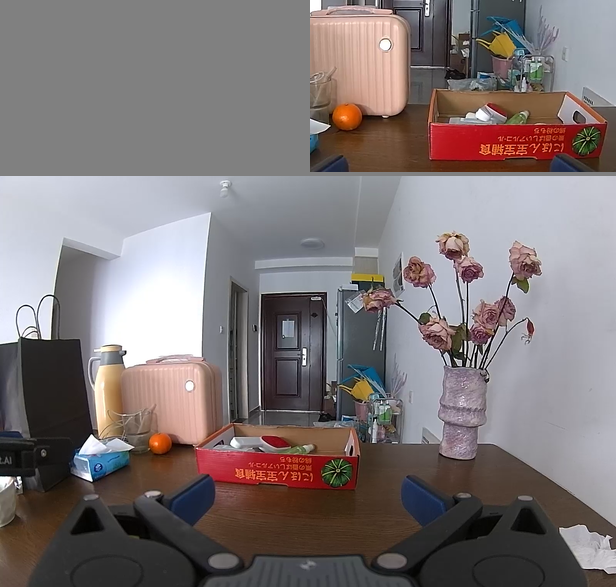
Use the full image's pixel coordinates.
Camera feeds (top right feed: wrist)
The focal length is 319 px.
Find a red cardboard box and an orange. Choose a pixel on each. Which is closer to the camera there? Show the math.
Red cardboard box: at (516, 146), depth: about 53.5 cm
Orange: at (347, 116), depth: about 63.6 cm
Comparison: 53.5 < 63.6
Closer to the camera: red cardboard box
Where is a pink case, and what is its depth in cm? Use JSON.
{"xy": [346, 64], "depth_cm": 68.7}
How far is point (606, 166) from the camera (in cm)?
51.4
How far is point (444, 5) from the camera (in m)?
4.889
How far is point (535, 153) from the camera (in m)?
0.540
